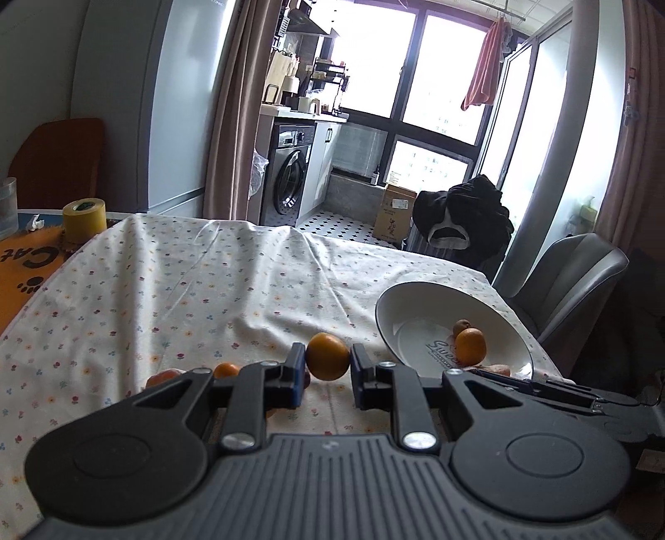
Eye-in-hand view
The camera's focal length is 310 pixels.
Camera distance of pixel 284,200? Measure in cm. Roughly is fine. It's about 188 centimeters away.
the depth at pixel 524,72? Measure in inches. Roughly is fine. I'd estimate 57 inches.
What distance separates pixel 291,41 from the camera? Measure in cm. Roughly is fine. Its depth is about 213 centimeters.
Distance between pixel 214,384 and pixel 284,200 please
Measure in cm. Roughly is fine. Estimated: 188 centimeters.
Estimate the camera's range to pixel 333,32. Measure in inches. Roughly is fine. It's 76 inches away.
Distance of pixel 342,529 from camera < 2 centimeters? no
